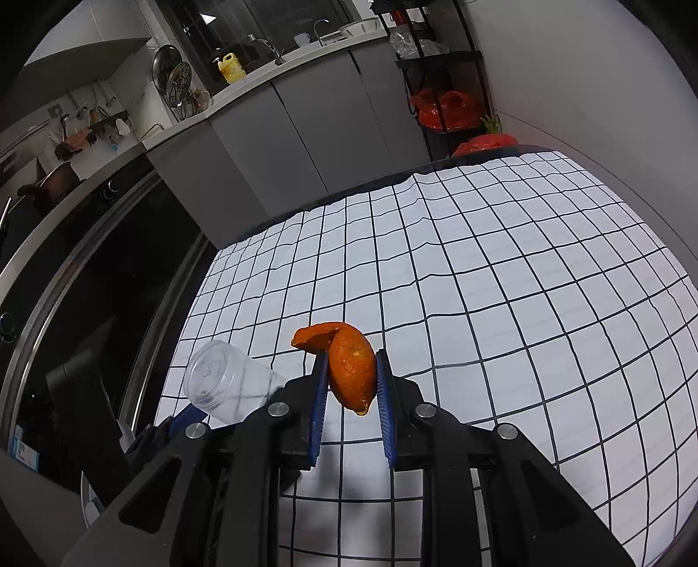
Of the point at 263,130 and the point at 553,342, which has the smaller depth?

The point at 553,342

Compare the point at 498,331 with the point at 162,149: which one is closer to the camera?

The point at 498,331

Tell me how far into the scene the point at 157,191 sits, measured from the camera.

Around 646 millimetres

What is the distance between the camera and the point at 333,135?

Around 1058 millimetres

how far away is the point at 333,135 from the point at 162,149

Around 735 millimetres

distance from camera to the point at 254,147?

Around 1074 millimetres

